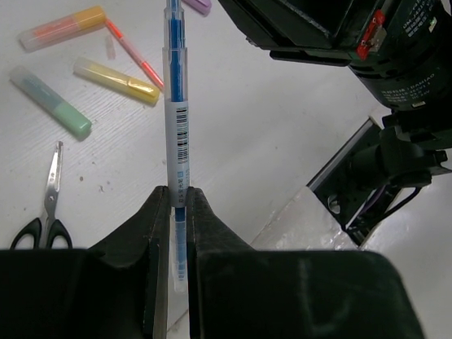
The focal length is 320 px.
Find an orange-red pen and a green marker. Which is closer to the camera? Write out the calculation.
Orange-red pen: pixel (135, 51), depth ≈ 45.9 cm
Green marker: pixel (51, 104), depth ≈ 39.8 cm
Comparison: 39.8 < 45.9
Closer to the camera: green marker
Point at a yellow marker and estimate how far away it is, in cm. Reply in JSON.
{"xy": [116, 81], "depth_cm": 42.9}
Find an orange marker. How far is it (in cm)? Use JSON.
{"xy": [62, 27], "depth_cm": 42.3}
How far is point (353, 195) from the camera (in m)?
0.506
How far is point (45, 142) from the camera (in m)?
0.390
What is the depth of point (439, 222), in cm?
55.1
